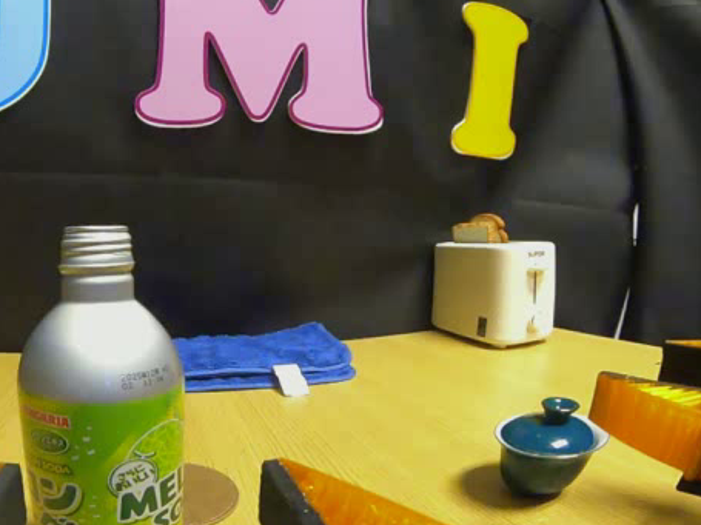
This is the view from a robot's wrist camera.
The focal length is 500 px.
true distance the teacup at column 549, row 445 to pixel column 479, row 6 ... 77.9cm
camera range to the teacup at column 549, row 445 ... 28.6cm
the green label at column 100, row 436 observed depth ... 13.9cm
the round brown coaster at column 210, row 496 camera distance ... 29.2cm
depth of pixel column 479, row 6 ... 75.1cm
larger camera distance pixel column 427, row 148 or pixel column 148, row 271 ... pixel column 427, row 148
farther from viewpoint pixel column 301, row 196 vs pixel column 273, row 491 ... pixel column 301, row 196
